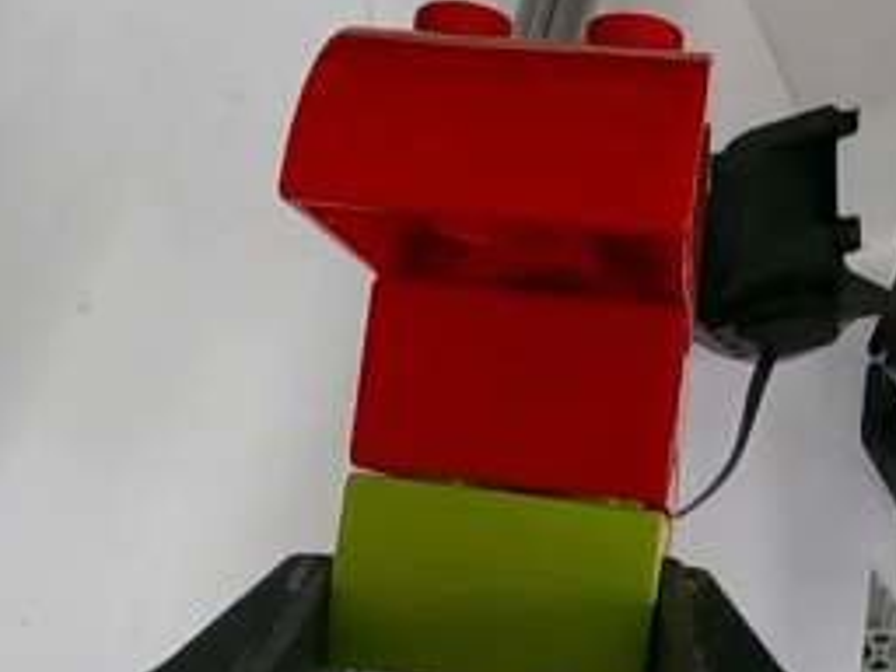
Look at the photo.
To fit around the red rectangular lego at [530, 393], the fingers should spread 2 cm.
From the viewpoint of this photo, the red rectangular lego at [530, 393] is 13 cm away.
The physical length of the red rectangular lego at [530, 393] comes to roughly 3 cm.
